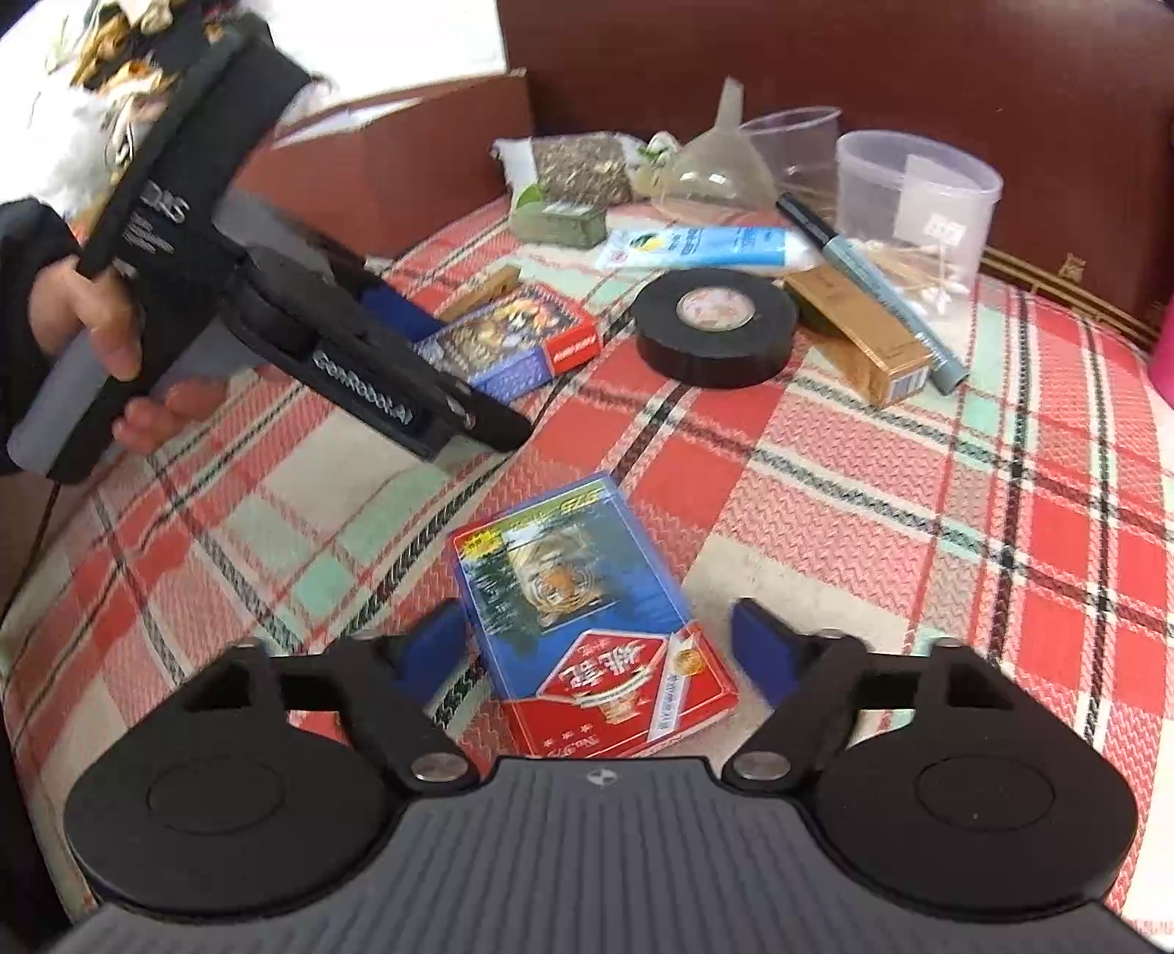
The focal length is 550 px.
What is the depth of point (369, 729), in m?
0.063
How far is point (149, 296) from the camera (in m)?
0.121
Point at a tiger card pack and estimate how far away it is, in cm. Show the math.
Location: (588, 617)
Edge pixels: (486, 667), (681, 590)
Apparent span = sqrt((681 - 486)^2 + (667 - 590)^2) = 210 px
Real span ≈ 5.4 cm
Depth = focal length * real span / apparent span = 550 * 5.4 / 210 = 14.1 cm
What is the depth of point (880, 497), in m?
0.193
